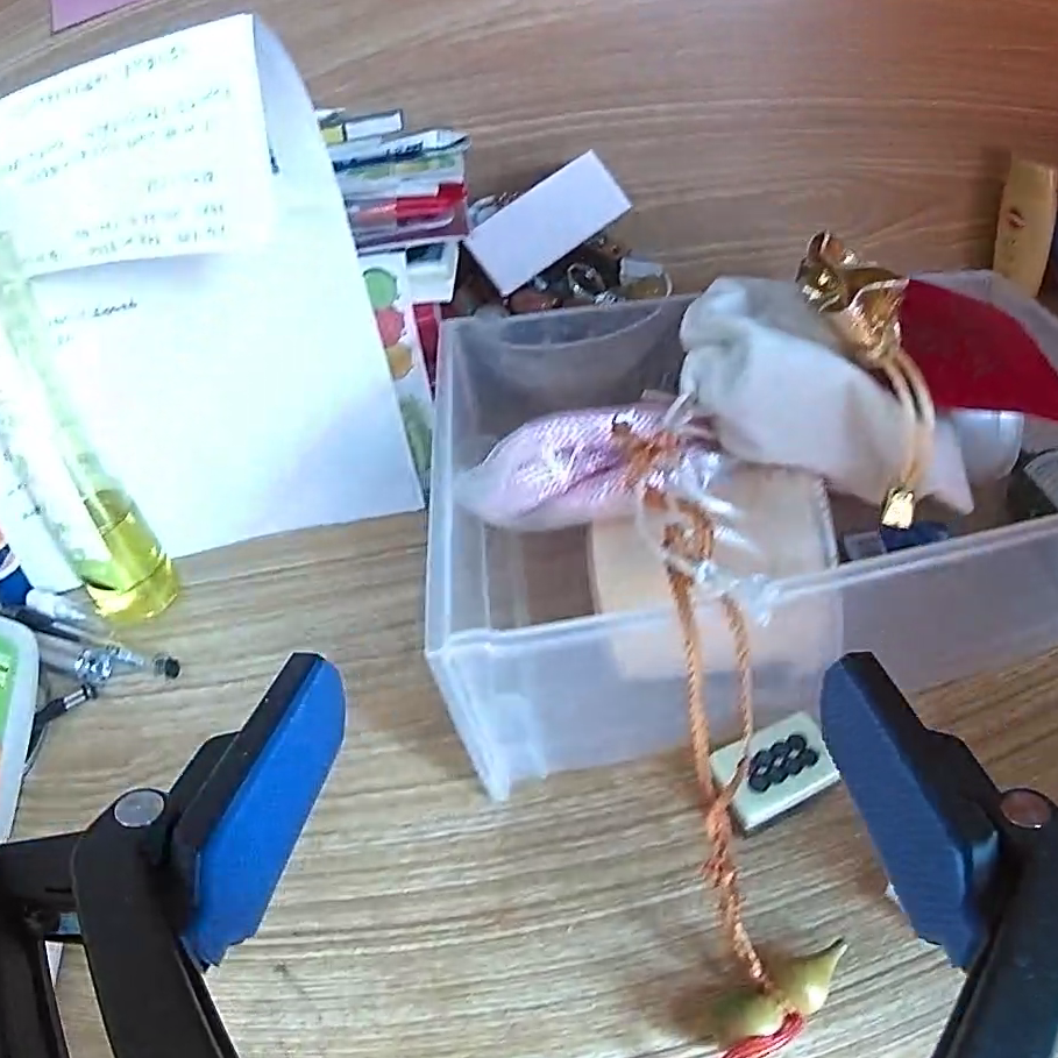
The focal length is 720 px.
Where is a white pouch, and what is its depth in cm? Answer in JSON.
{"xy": [780, 396], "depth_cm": 18.3}
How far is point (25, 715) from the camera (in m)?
0.205
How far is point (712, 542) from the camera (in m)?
0.178
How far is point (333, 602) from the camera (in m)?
0.268
